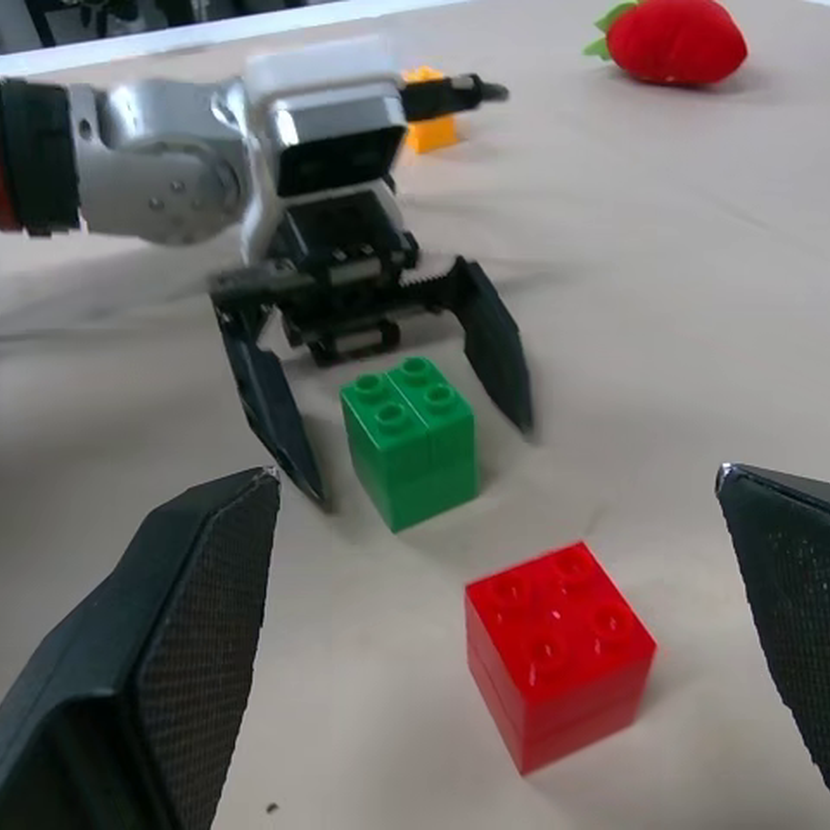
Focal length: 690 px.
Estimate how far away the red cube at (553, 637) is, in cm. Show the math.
Real size ≈ 4.4 cm
Edge pixels: (518, 564), (602, 739)
Apparent size = √((602 − 518)² + (739 − 564)²) = 194 px
Distance = focal length × real size / apparent size = 690 × 4.4 / 194 = 15.6 cm
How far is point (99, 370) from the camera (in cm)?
28.6
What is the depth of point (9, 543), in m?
0.22
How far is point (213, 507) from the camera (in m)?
0.08
